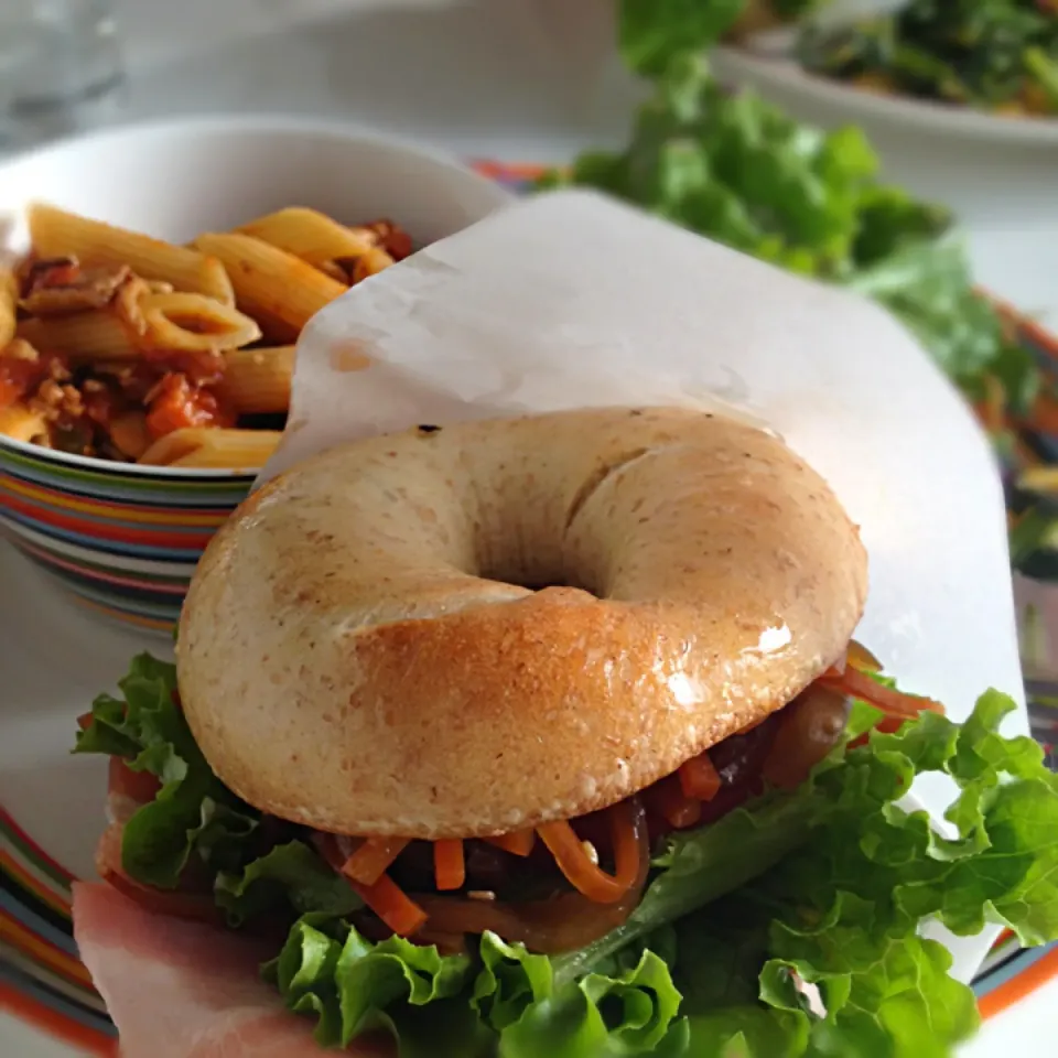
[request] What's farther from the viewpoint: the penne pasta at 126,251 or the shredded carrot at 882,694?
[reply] the penne pasta
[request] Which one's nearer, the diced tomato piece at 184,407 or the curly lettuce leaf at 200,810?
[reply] the curly lettuce leaf
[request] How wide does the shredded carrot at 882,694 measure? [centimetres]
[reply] 0.4 cm
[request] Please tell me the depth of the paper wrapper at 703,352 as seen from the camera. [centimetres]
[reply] 34.0 cm
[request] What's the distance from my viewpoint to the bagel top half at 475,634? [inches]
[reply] 10.9 in
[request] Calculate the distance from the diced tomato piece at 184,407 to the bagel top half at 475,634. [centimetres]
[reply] 10.9 cm
